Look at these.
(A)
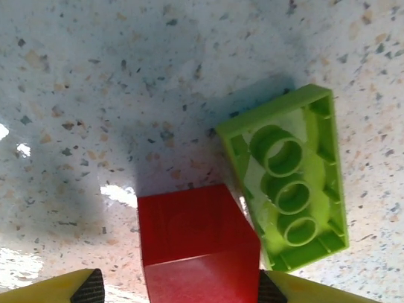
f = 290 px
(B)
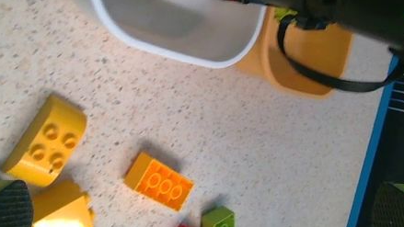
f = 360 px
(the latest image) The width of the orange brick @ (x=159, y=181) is 3 centimeters.
